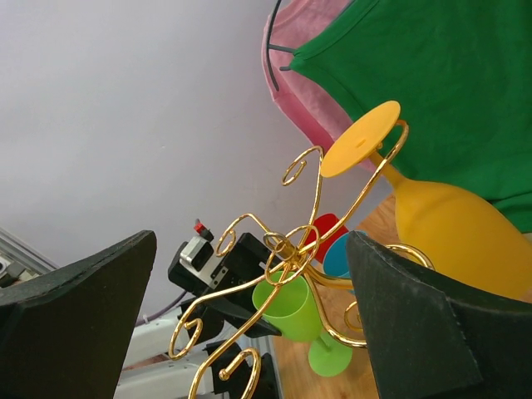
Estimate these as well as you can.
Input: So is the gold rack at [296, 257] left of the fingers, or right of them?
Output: Right.
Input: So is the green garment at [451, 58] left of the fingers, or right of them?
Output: Right.
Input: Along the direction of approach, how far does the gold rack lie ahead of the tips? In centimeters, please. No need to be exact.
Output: 4 centimeters.
